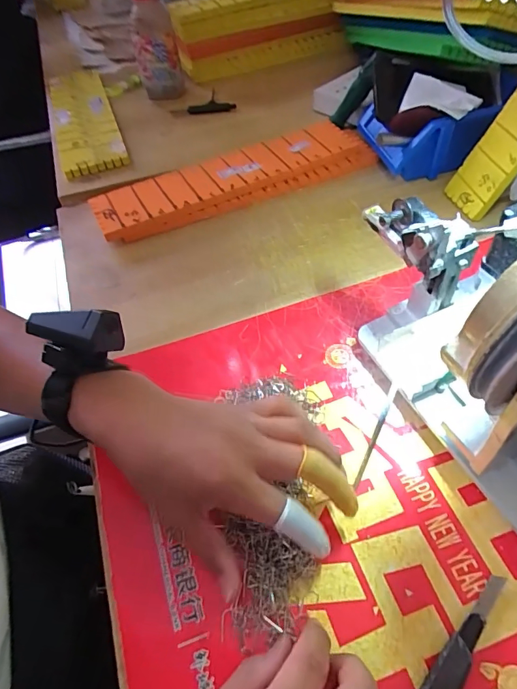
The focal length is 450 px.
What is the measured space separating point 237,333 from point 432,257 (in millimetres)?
201

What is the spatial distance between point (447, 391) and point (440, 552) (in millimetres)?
121

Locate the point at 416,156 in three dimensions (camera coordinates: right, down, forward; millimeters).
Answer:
(196, -232, 553)

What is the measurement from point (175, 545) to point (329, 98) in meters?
0.676

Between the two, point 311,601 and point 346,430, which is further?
point 346,430

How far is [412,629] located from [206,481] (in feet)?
0.544

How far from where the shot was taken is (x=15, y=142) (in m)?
1.090

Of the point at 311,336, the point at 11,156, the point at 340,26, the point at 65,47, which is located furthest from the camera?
the point at 11,156

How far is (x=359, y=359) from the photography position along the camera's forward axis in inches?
16.55

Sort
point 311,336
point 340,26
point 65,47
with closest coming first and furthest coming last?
point 311,336 < point 340,26 < point 65,47

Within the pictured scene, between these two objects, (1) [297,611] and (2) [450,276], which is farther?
(2) [450,276]

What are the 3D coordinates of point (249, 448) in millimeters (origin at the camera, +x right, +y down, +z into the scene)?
(-6, 68, 293)

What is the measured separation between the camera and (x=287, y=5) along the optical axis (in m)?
0.863

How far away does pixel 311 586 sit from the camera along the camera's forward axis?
0.310 meters

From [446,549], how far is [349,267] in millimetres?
297

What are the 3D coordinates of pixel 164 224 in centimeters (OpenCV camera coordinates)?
(-11.7, -14.9, 55.3)

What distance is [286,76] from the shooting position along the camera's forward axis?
83.4 centimetres

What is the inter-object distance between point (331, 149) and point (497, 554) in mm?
506

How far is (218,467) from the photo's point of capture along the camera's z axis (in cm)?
28.4

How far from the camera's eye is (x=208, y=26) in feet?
2.767

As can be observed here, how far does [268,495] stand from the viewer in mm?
284

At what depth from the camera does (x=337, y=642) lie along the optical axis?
28.7cm

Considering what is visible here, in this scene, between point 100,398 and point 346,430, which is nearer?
point 100,398
